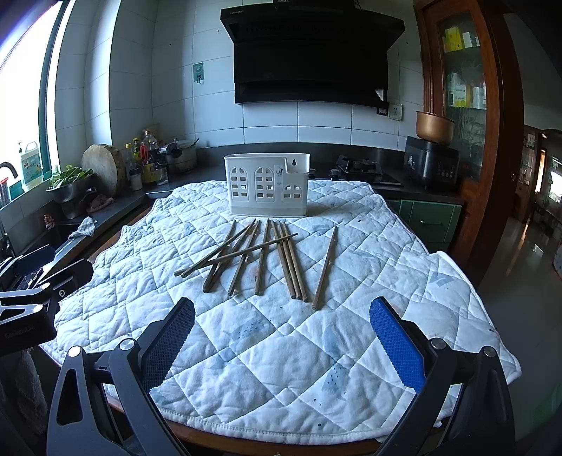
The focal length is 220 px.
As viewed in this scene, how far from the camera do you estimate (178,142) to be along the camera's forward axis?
107.9cm

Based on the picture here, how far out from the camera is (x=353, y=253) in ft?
1.231

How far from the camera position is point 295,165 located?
504 millimetres

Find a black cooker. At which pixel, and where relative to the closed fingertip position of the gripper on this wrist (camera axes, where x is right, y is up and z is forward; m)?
(430, 163), offset (0.709, 0.392, 0.665)

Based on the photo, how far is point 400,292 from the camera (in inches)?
11.05

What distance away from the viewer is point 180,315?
0.294 ft

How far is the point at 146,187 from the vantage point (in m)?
0.945

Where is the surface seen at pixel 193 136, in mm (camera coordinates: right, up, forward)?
(-567, 667, 1222)

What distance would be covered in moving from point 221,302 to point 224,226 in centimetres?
22.9

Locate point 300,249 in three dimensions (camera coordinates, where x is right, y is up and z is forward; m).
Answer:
(0.036, -0.019, 0.394)

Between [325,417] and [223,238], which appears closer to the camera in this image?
[325,417]

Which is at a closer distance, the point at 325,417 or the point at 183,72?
the point at 325,417

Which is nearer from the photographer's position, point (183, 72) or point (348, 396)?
point (348, 396)

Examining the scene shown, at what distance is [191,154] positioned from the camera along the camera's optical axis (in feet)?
3.734

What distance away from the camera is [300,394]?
0.166m

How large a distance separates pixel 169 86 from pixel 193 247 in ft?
4.378

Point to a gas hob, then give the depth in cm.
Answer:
(358, 168), 99.2 cm

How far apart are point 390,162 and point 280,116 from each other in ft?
2.480

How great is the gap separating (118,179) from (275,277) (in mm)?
935
